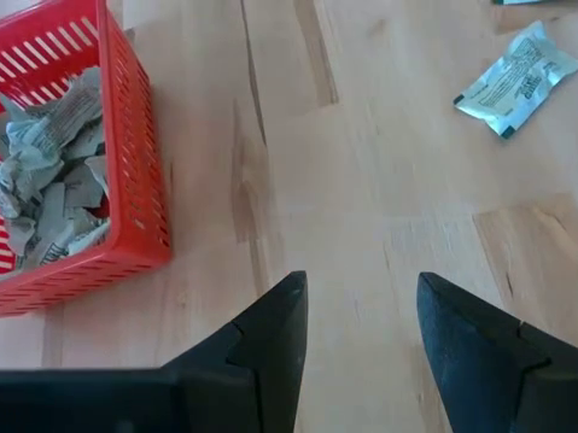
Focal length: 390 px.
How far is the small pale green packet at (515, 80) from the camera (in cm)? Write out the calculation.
Real size ≈ 3.0 cm
Edges: (496, 61), (539, 104)
Size in the image = √((539 − 496)² + (104 − 61)²) = 61 px
Distance from the camera = focal length × real size / size in the image = 390 × 3.0 / 61 = 19.2 cm
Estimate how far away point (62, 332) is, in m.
0.195
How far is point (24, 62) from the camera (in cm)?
21.6
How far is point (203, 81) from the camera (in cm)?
23.4
